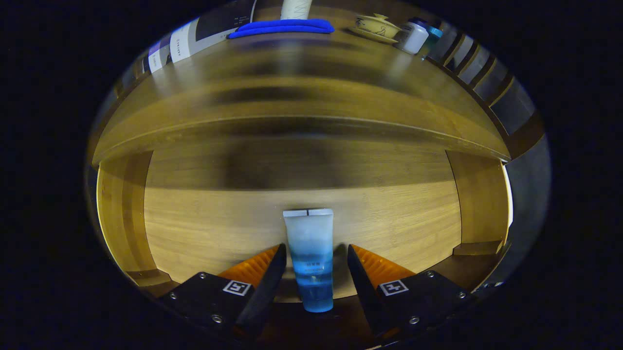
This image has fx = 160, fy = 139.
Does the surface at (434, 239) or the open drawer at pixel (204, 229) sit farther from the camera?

It's the surface at (434, 239).

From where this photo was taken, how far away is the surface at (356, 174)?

The camera is 169 mm from the surface at (356, 174).

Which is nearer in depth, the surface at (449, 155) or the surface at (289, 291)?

The surface at (289, 291) is the nearer one.

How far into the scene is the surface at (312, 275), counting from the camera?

I'd say 114 mm.

